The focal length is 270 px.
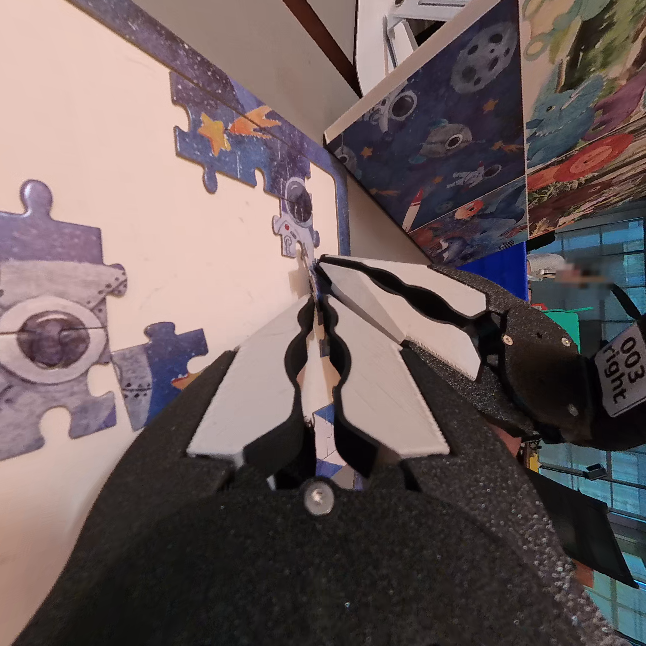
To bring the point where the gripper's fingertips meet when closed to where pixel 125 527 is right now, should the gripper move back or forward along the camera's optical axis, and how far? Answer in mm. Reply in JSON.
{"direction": "back", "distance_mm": 102}

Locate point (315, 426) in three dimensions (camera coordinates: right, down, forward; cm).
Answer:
(-0.5, 6.3, 16.6)

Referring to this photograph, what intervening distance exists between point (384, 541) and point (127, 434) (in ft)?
0.286

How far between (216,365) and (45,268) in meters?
0.053

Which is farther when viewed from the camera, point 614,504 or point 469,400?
point 614,504

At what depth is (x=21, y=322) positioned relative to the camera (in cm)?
7.2

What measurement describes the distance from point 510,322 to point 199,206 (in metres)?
0.171

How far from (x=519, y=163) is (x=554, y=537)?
271mm

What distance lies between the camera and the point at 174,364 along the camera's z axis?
102 millimetres

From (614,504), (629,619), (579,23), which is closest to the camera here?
(579,23)

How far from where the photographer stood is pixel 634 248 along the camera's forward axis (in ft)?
15.093

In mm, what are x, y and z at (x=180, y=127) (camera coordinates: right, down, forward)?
(-57, -78, 108)

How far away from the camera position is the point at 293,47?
6.41 inches

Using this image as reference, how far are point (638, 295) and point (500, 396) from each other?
6.725 meters

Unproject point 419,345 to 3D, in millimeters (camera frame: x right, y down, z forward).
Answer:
(49, 11, 136)

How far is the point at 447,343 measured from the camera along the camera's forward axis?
0.141 metres

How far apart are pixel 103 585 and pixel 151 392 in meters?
0.063

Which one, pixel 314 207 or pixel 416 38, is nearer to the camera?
pixel 314 207

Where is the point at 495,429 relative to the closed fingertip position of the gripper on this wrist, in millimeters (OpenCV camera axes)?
(101, 77, 6)

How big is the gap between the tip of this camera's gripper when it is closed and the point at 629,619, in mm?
6911

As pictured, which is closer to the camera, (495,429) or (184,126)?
(184,126)

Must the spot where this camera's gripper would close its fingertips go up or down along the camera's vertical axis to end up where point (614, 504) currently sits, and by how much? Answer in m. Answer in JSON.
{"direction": "down", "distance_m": 2.967}

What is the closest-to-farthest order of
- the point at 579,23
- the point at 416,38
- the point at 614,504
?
the point at 579,23 → the point at 416,38 → the point at 614,504

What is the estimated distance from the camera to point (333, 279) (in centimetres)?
15.3

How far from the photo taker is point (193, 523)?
0.158ft

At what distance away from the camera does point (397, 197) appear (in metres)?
0.241

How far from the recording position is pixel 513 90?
16.5cm
